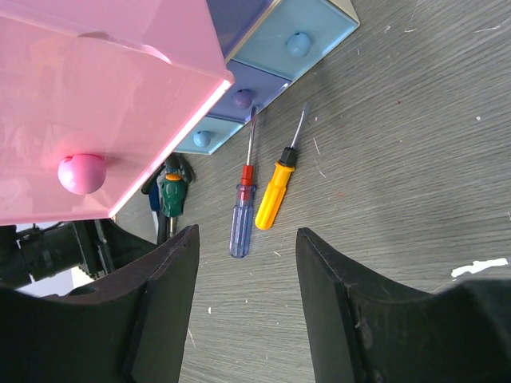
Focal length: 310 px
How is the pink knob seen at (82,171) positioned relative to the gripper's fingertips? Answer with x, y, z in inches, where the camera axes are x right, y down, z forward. [-2.7, -1.1, -0.7]
